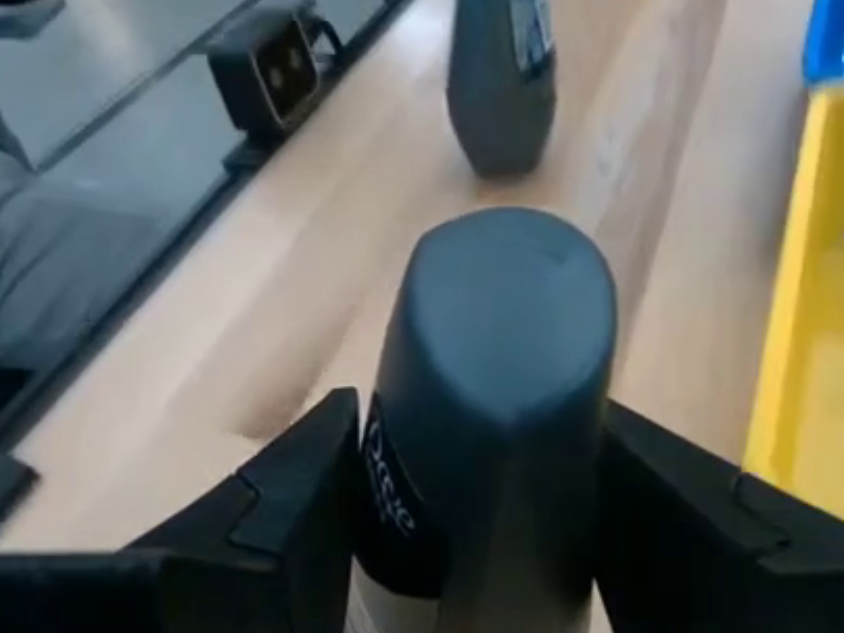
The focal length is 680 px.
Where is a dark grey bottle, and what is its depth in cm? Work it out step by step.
Pixel: (500, 80)
Edge pixels: (452, 49), (552, 49)
Apparent size = 552 - 452 = 100 px
Actual size: about 3.7 cm
Depth = focal length * actual size / apparent size = 680 * 3.7 / 100 = 25.2 cm
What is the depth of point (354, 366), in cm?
23.1
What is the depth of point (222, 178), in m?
0.33
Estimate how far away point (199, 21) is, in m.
2.62
